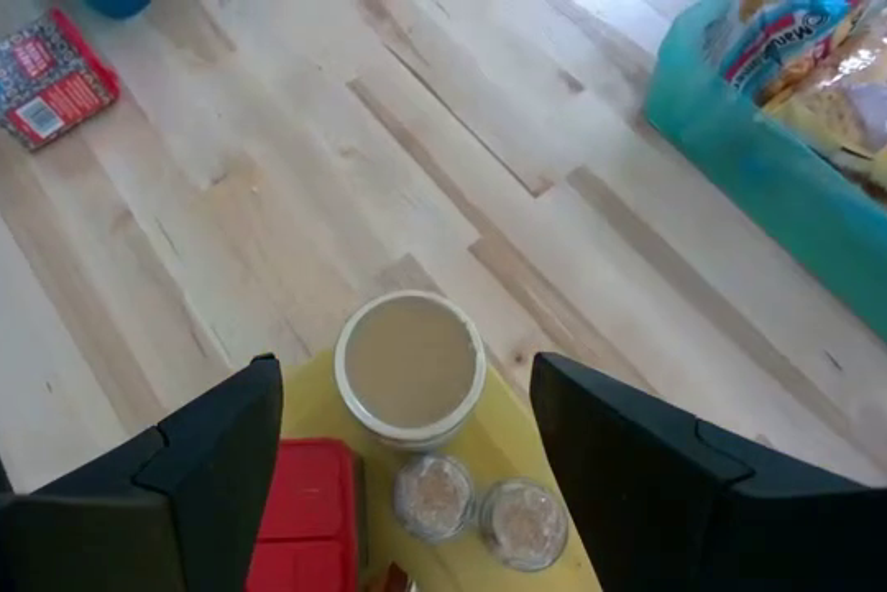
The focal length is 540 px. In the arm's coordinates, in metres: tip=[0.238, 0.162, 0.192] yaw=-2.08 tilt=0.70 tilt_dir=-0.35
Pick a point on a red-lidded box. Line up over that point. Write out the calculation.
Red-lidded box: at (307, 550)
Spot straight below the gripper: (430, 426)
Offset right in the image ≈ -0.050 m
Offset up in the image ≈ -0.045 m
Image right, in the arm's axes = (cos(yaw), sin(yaw)) = (cos(-2.08), sin(-2.08)) = (-0.487, -0.873)
Image up, in the arm's axes = (-sin(yaw), cos(yaw)) = (0.873, -0.487)
Move = offset right * image right + offset up * image up = -0.050 * (-0.487, -0.873) + (-0.045) * (0.873, -0.487) = (-0.015, 0.066) m
Target = tip + move = (0.238, 0.162) + (-0.015, 0.066) = (0.223, 0.228) m
Distance to move = sqrt((-0.015)^2 + 0.066^2) = 0.068 m
Already lined up (within 0.02 m)? 0.068 >= 0.02, so no
